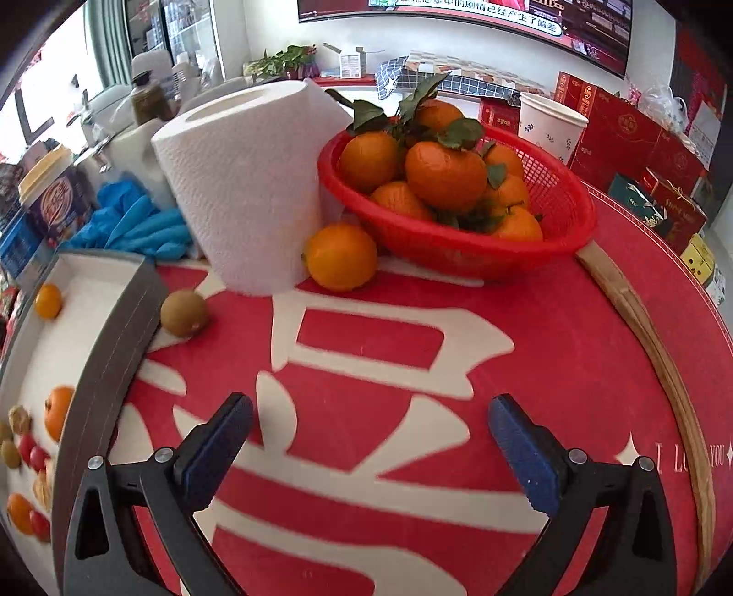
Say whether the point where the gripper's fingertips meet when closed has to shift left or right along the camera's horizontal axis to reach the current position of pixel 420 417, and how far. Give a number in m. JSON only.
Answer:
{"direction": "right", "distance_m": 0.020}

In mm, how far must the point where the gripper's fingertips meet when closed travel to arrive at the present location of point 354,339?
26

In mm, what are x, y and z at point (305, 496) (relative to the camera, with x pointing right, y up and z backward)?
(-25, -72, -93)

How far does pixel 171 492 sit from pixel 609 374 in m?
0.198

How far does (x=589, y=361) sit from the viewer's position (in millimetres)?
120

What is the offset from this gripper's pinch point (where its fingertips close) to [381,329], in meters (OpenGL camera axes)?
(0.005, 0.029, -0.007)

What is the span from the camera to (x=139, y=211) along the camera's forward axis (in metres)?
0.147

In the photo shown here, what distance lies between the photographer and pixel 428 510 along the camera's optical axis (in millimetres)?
89

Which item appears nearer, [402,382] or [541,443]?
[541,443]

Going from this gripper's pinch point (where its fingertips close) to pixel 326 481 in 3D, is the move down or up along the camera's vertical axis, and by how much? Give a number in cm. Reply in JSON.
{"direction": "down", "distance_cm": 3.0}

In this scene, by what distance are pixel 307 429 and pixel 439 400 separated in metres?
0.058

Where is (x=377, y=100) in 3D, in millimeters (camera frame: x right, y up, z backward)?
(40, 1085, -1139)

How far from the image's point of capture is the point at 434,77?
10.8 cm

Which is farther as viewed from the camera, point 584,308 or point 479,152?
point 479,152

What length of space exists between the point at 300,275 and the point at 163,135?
10.3 centimetres

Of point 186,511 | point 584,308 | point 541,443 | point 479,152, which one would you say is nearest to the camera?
point 186,511

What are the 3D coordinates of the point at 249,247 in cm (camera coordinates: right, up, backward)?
(-5.7, 3.1, -12.3)

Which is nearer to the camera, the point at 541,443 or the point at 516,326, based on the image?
the point at 541,443

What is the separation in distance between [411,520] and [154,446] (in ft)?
0.412

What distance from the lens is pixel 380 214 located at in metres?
0.106

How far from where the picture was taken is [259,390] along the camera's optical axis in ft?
0.392

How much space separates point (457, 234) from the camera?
98mm

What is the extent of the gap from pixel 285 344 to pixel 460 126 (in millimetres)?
146

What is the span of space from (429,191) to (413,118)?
0.049 meters

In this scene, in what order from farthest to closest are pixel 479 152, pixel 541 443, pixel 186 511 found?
pixel 479 152, pixel 541 443, pixel 186 511

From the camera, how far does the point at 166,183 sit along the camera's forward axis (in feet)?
0.510

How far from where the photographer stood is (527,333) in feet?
0.432
